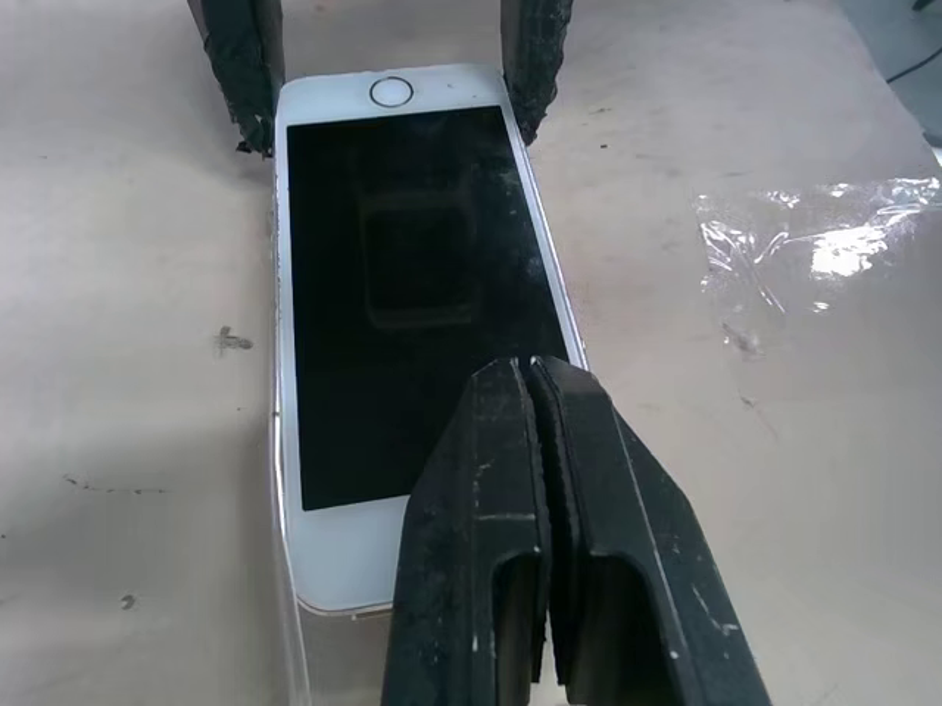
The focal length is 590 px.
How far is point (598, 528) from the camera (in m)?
0.059
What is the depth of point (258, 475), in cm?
10.1
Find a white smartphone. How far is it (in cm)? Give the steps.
Location: (420, 271)
Edge pixels: (278, 340), (577, 335)
Span in pixels = √((577 - 278)² + (340 - 335)²) = 299 px
True span ≈ 5.5 cm
Depth = focal length · true span / span in pixels = 590 · 5.5 / 299 = 10.9 cm
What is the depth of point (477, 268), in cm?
11.5
